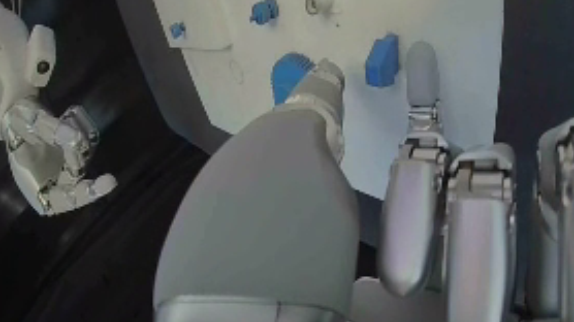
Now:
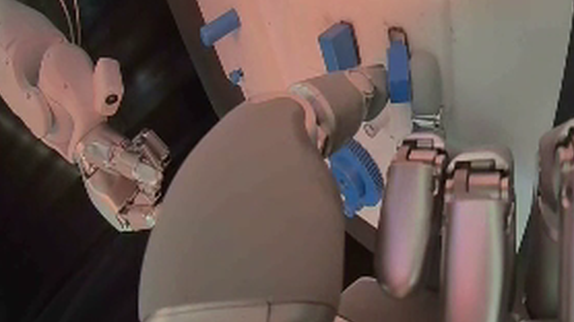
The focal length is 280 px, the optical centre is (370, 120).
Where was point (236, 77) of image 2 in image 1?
[177, 33]
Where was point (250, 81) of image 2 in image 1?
[193, 35]
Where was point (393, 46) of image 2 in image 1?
out of view
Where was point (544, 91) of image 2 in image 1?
out of view
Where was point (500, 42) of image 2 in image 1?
out of view
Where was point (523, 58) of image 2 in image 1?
out of view
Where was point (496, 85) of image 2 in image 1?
out of view
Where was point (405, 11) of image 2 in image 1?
out of view
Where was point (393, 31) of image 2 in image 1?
out of view
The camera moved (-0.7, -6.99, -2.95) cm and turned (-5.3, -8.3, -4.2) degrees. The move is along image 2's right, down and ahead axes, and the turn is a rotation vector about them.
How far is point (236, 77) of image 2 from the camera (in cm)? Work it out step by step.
In image 1: (177, 33)
Lens distortion: too large to triangulate
Depth by eye ≈ 28.7 cm
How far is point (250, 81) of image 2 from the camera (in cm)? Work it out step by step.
In image 1: (193, 35)
Lens distortion: too large to triangulate
Depth by eye ≈ 29.0 cm
